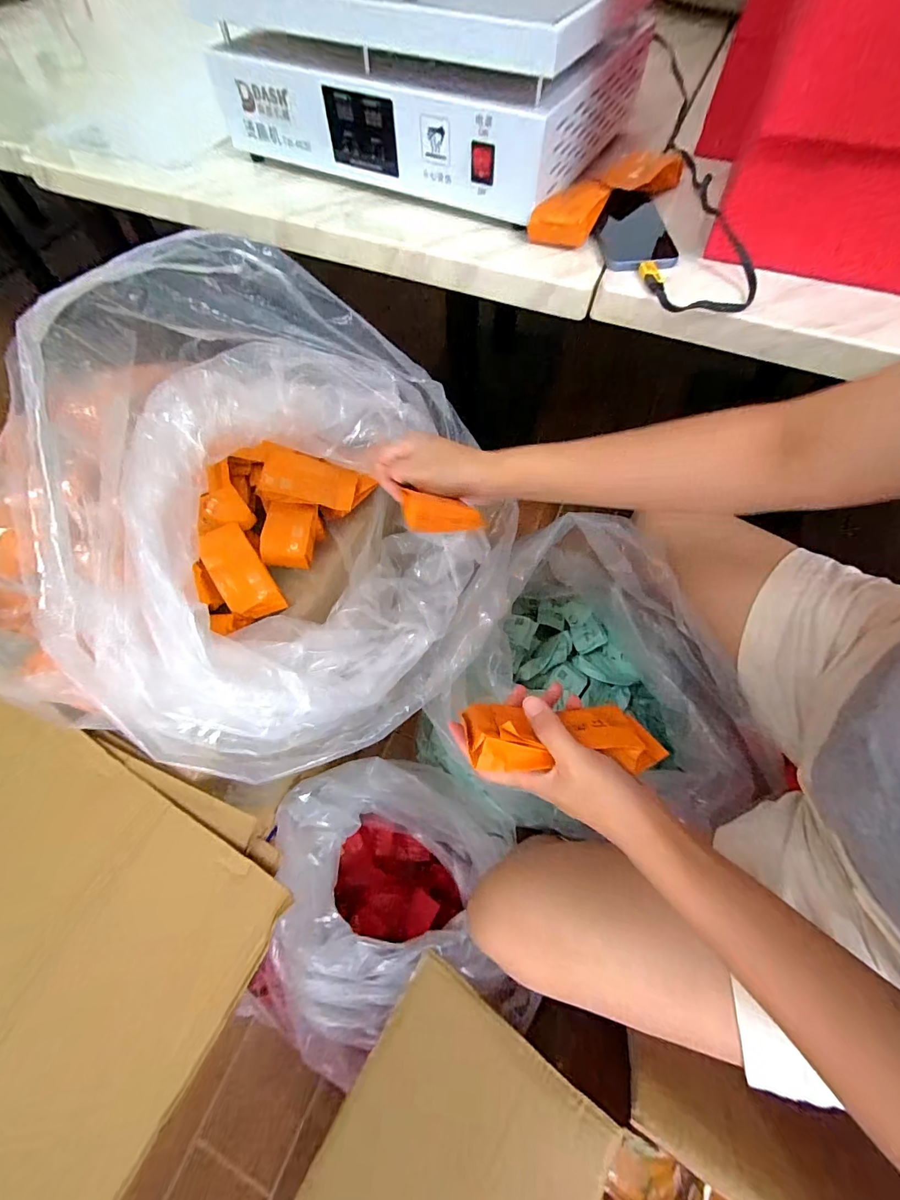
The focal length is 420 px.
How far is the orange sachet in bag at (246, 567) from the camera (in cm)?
49.1
